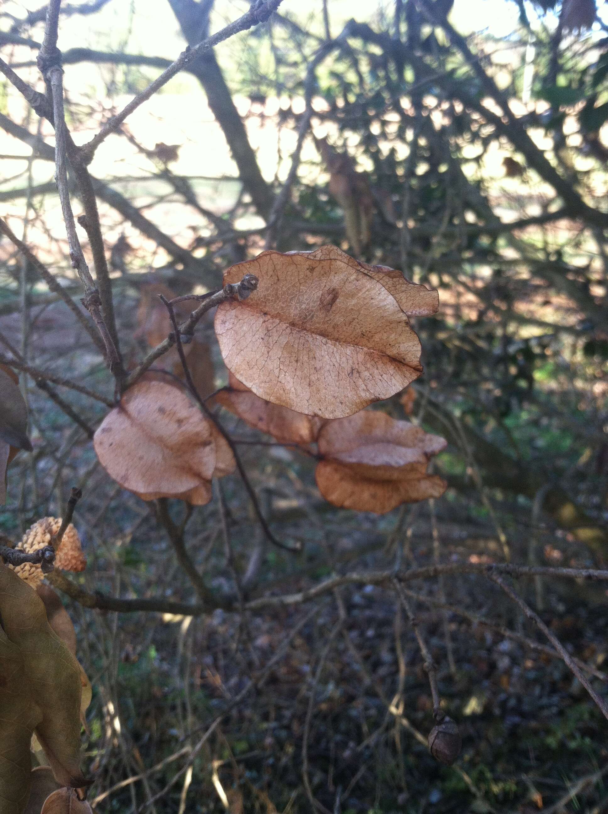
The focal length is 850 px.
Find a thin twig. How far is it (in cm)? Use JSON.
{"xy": [70, 222], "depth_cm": 25.9}
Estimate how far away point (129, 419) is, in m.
0.31
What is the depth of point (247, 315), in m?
0.27
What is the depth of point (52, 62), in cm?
28.6
